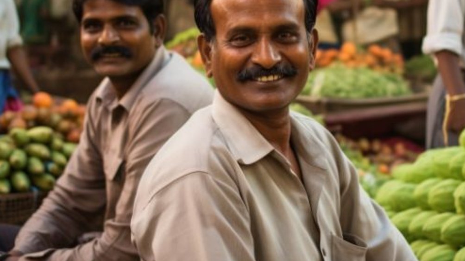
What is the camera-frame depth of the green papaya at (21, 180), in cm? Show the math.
Edges: (20, 170), (20, 192)
Physical span across the line of sight ≈ 10.0 cm
Apparent span = 192 - 170 = 22 px
Focal length ≈ 890 px
Depth = focal length * physical span / apparent span = 890 * 10.0 / 22 = 404.5 cm
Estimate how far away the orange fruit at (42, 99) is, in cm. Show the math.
Edges: (32, 99), (53, 99)
Physical span across the line of sight ≈ 12.4 cm
Apparent span = 53 - 32 = 21 px
Depth = focal length * physical span / apparent span = 890 * 12.4 / 21 = 525.5 cm
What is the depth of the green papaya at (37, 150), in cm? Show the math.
Edges: (25, 146), (50, 155)
Physical span across the line of sight ≈ 13.1 cm
Apparent span = sqrt((50 - 25)^2 + (155 - 146)^2) = 27 px
Depth = focal length * physical span / apparent span = 890 * 13.1 / 27 = 431.8 cm
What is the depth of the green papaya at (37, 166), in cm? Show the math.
Edges: (35, 156), (35, 175)
Physical span across the line of sight ≈ 8.8 cm
Apparent span = 175 - 156 = 19 px
Depth = focal length * physical span / apparent span = 890 * 8.8 / 19 = 412.2 cm
